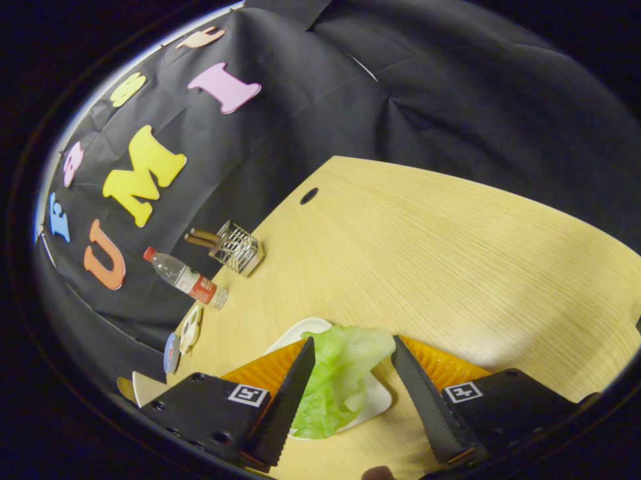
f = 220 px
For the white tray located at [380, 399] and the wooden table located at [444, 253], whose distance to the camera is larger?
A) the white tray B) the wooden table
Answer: B
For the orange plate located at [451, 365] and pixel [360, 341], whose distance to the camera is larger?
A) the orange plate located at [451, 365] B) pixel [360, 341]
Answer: B
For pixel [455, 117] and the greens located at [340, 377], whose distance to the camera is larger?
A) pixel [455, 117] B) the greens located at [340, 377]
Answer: A
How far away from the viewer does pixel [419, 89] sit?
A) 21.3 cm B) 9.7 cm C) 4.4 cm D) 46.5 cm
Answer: D
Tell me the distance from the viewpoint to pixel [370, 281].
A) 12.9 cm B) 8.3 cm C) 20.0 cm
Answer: C
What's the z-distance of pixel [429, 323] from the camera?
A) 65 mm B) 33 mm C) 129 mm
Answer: C
